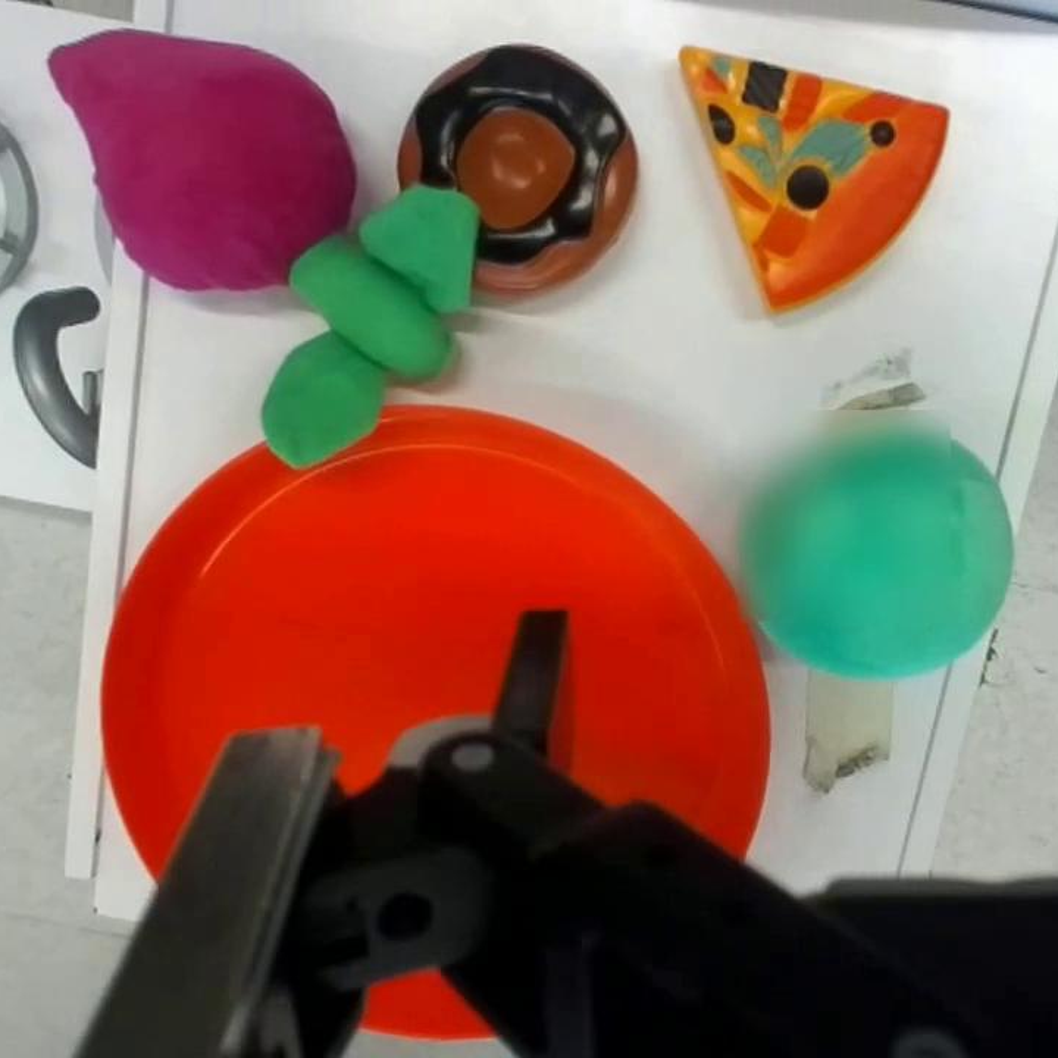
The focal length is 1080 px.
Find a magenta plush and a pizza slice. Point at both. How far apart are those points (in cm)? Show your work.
Magenta plush: pixel (209, 119), depth ~ 24.6 cm
Pizza slice: pixel (823, 144), depth ~ 27.1 cm
Offset in the image plane ~ 14.4 cm
Depth offset = 27.1 - 24.6 = 2.5 cm
Straight-line distance = sqrt(offset in the image plane**2 + depth offset**2) = sqrt(14.4**2 + 2.5**2) = 14.6 cm
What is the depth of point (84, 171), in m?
0.668
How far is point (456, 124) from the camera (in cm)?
26.3
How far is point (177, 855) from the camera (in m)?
0.098
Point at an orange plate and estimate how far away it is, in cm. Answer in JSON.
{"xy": [332, 585], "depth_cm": 30.8}
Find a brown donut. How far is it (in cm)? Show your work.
Pixel: (516, 137)
Edges: (452, 68), (595, 262)
Apparent span = sqrt((595 - 452)**2 + (262 - 68)**2) = 241 px
True span ~ 5.7 cm
Distance = focal length * true span / apparent span = 1080 * 5.7 / 241 = 25.5 cm
